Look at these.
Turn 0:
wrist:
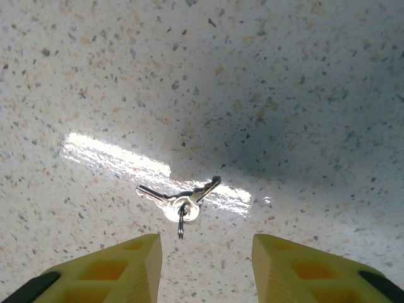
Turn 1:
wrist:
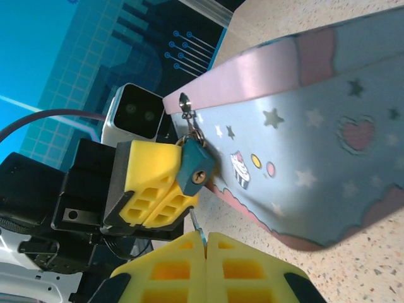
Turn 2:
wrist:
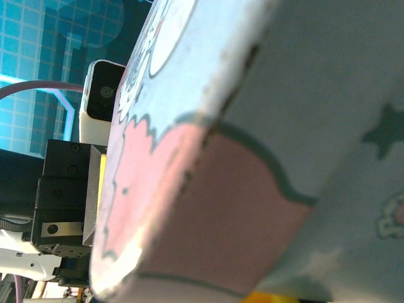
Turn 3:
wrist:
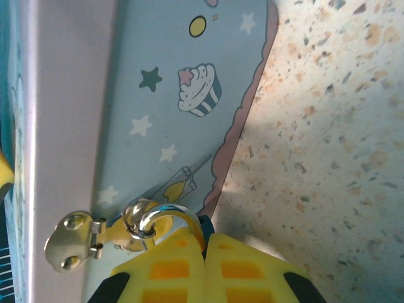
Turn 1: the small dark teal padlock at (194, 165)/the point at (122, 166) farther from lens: point at (122, 166)
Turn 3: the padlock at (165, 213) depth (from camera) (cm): 8
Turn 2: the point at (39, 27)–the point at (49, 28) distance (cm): 2
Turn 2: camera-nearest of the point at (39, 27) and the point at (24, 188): point at (24, 188)
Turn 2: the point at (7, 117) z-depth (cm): 64
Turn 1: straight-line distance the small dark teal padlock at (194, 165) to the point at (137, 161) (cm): 4
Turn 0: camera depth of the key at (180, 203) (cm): 13
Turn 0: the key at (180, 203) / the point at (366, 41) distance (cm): 11
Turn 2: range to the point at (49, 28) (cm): 60
